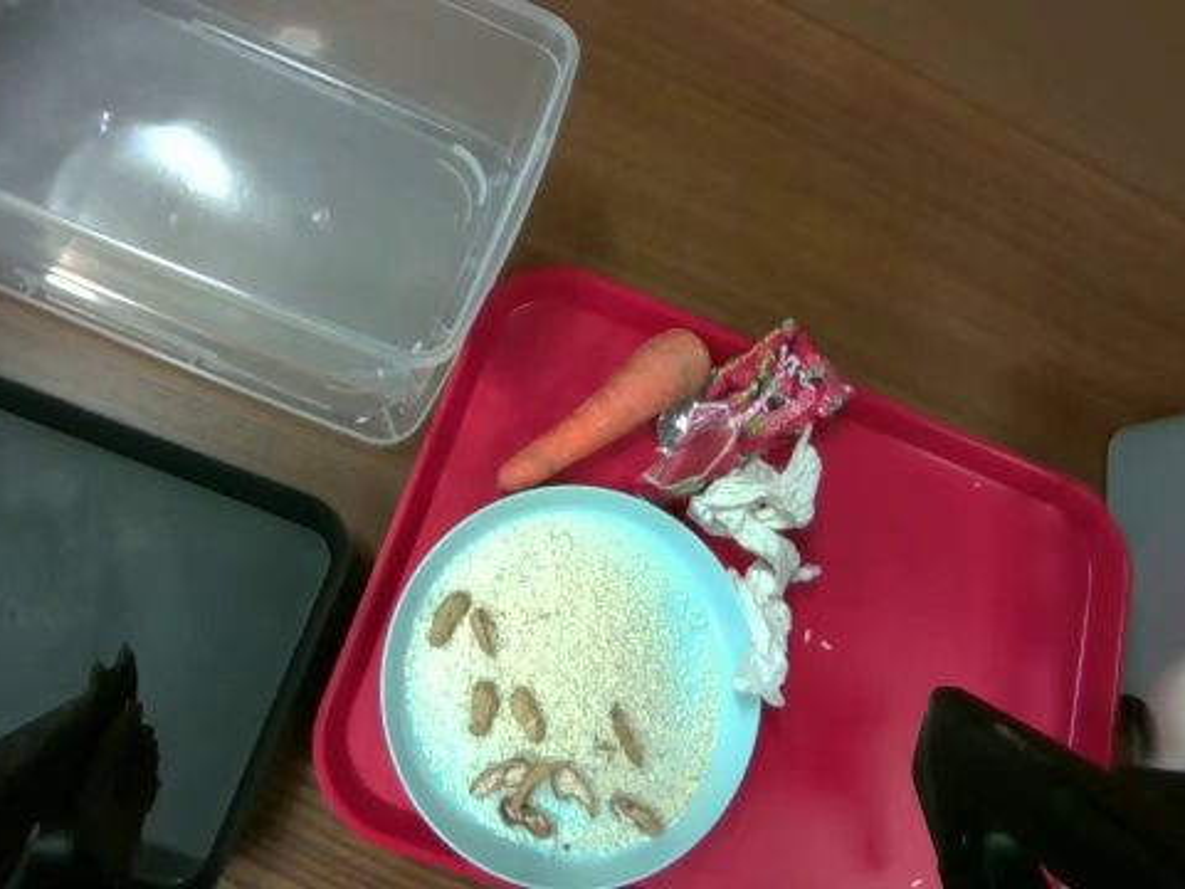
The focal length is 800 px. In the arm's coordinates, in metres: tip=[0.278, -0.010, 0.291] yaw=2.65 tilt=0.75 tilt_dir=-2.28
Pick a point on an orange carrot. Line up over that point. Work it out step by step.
Orange carrot: pixel (662, 374)
Going straight down, the gripper lands at: (404, 683)
Gap right in the image ≈ 0.121 m
Gap up in the image ≈ 0.153 m
Image right, in the arm's axes = (cos(yaw), sin(yaw)) = (cos(2.65), sin(2.65)) = (-0.882, 0.472)
Image up, in the arm's axes = (-sin(yaw), cos(yaw)) = (-0.472, -0.882)
Move = gap right × image right + gap up × image up = 0.121 × (-0.882, 0.472) + 0.153 × (-0.472, -0.882) = (-0.179, -0.078) m
Target = tip + move = (0.278, -0.010) + (-0.179, -0.078) = (0.099, -0.088) m
Length of the move = √((-0.179)² + (-0.078)²) = 0.195 m
Lined up before moving (within 0.02 m)? 0.195 ≥ 0.02, so no
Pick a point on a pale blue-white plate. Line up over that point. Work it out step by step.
Pale blue-white plate: pixel (480, 843)
Going straight down, the gripper lands at: (404, 683)
Gap right in the image ≈ 0.036 m
Gap up in the image ≈ -0.069 m
Image right, in the arm's axes = (cos(yaw), sin(yaw)) = (cos(2.65), sin(2.65)) = (-0.882, 0.472)
Image up, in the arm's axes = (-sin(yaw), cos(yaw)) = (-0.472, -0.882)
Move = gap right × image right + gap up × image up = 0.036 × (-0.882, 0.472) + (-0.069) × (-0.472, -0.882) = (0.001, 0.078) m
Target = tip + move = (0.278, -0.010) + (0.001, 0.078) = (0.279, 0.068) m
Length of the move = √(0.001² + 0.078²) = 0.078 m
Lined up before moving (within 0.02 m)? 0.078 ≥ 0.02, so no
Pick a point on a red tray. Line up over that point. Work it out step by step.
Red tray: pixel (964, 544)
Going straight down, the gripper lands at: (404, 683)
Gap right in the image ≈ 0.316 m
Gap up in the image ≈ 0.077 m
Image right, in the arm's axes = (cos(yaw), sin(yaw)) = (cos(2.65), sin(2.65)) = (-0.882, 0.472)
Image up, in the arm's axes = (-sin(yaw), cos(yaw)) = (-0.472, -0.882)
Move = gap right × image right + gap up × image up = 0.316 × (-0.882, 0.472) + 0.077 × (-0.472, -0.882) = (-0.315, 0.081) m
Target = tip + move = (0.278, -0.010) + (-0.315, 0.081) = (-0.037, 0.071) m
Length of the move = √((-0.315)² + 0.081²) = 0.325 m
Lined up before moving (within 0.02 m)? 0.325 ≥ 0.02, so no
